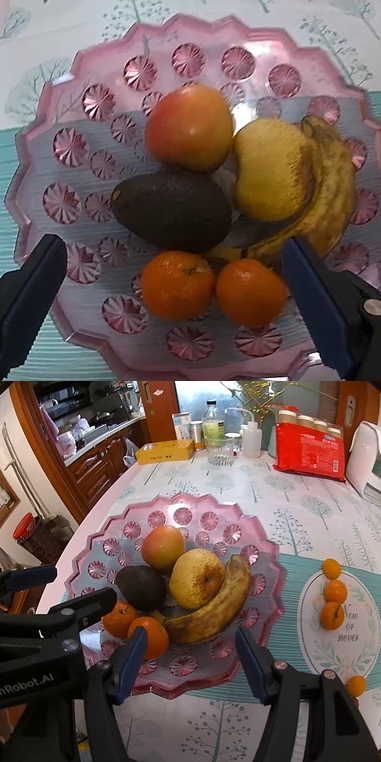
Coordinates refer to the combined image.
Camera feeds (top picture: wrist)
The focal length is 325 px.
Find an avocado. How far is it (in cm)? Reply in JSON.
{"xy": [173, 209], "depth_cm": 20.1}
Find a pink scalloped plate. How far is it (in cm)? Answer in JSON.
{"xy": [88, 93], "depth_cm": 24.0}
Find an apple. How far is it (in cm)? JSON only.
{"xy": [188, 127], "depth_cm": 21.2}
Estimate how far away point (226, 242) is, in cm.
23.4
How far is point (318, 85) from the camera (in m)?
0.248
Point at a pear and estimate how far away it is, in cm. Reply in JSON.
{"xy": [270, 171], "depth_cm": 19.7}
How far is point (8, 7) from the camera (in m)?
0.373
